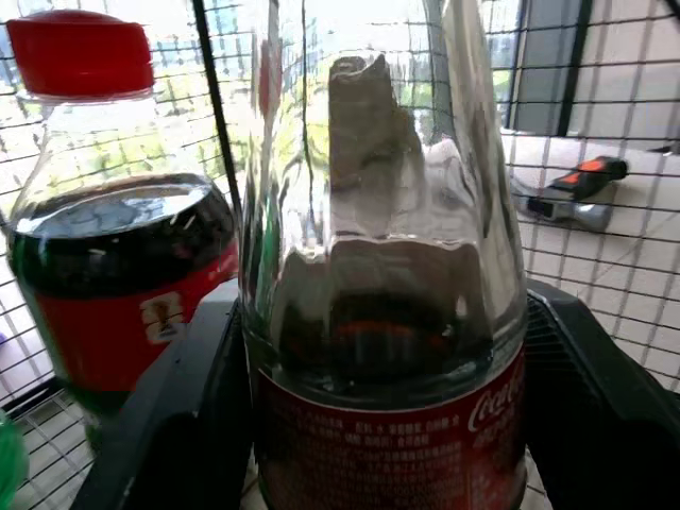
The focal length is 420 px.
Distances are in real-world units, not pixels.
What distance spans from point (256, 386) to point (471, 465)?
0.035 m

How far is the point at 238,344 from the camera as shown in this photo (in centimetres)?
7.0

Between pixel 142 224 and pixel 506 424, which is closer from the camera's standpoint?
pixel 506 424

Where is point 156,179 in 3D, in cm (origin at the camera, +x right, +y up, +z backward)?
(-5.4, 2.2, -12.1)

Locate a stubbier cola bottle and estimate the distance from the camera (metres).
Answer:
(118, 266), 0.106 metres

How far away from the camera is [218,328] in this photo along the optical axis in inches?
2.73

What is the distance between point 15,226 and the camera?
4.21 inches

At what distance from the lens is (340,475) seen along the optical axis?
61mm

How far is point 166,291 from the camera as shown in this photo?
114 mm

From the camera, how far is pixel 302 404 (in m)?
0.061

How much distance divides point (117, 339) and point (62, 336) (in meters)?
0.015

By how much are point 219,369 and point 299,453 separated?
18 millimetres

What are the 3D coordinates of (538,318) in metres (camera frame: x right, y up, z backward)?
(0.033, -0.011, -0.071)

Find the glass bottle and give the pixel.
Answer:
[383, 320]

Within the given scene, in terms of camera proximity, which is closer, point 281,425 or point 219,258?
point 281,425

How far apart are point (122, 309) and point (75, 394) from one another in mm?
38

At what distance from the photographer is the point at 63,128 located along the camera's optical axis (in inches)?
4.22

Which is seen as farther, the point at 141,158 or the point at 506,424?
the point at 141,158

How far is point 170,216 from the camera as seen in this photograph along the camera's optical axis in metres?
0.116
